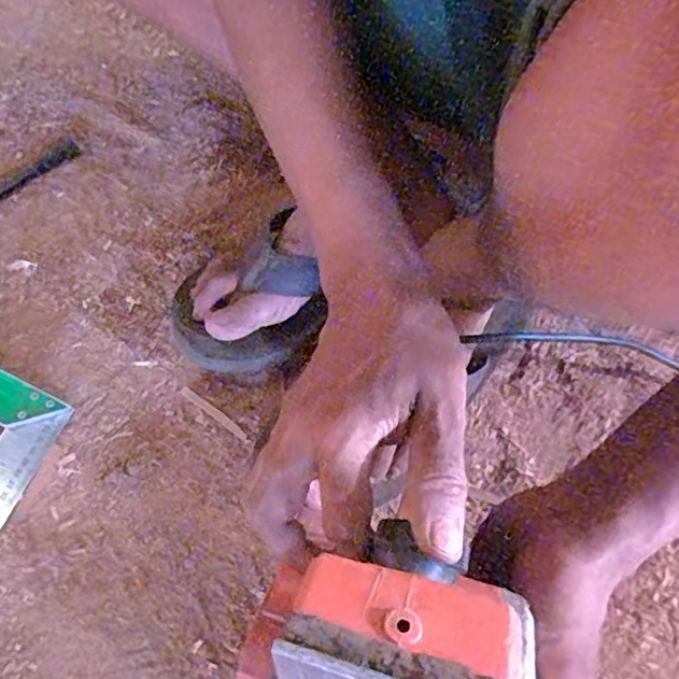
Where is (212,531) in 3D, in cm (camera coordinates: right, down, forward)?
(-10.0, 14.7, 45.5)

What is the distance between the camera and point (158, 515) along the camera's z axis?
453 mm

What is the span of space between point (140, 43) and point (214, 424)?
458 millimetres

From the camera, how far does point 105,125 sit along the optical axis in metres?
0.616

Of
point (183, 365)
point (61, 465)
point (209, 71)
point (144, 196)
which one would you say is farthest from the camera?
point (209, 71)

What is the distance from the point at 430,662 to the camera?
0.643 feet

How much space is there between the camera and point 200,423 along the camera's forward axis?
1.594 feet

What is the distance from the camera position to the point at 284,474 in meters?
0.278

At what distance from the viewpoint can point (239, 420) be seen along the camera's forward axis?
0.491m

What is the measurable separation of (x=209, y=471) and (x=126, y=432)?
7.6 centimetres

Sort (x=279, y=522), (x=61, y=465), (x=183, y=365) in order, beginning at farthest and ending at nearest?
(x=183, y=365) > (x=61, y=465) > (x=279, y=522)

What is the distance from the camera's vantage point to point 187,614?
0.428 m

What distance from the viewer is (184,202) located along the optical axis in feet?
1.887

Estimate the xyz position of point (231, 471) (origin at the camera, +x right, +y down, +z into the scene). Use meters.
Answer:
(-0.089, 0.105, 0.476)

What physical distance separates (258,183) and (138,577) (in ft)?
1.195

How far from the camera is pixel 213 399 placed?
494 mm

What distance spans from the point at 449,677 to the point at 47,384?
40.7 centimetres

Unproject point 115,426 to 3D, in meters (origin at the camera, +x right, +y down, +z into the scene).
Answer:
(-0.185, 0.071, 0.474)

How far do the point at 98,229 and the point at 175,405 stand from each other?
196 millimetres

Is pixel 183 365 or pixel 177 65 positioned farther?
pixel 177 65

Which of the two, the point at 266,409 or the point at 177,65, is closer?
the point at 266,409

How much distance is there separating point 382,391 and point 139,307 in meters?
0.326

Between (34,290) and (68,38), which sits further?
(68,38)
